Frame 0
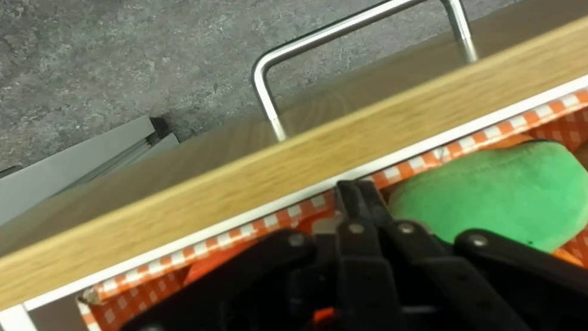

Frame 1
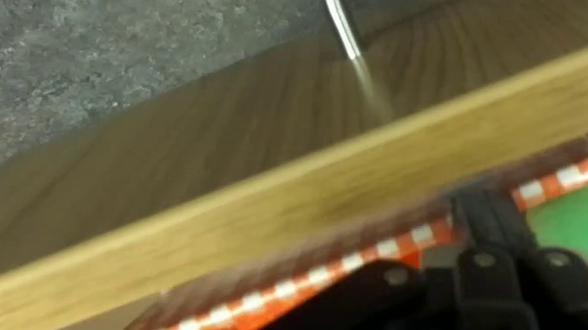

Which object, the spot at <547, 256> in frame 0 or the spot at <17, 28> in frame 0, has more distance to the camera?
the spot at <17, 28> in frame 0
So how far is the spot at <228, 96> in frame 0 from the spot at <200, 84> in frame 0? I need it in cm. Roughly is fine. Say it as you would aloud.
seven centimetres
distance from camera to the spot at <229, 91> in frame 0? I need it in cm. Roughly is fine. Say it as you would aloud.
ninety-seven centimetres
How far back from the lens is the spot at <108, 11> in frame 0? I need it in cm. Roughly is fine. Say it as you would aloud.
ninety-two centimetres
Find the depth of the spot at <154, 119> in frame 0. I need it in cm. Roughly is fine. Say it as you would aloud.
ninety-seven centimetres
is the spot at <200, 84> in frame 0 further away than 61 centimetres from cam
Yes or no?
yes
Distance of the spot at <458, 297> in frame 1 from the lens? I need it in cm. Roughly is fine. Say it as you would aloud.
eleven centimetres
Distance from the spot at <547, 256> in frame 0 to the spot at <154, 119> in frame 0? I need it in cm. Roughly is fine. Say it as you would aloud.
ninety-four centimetres
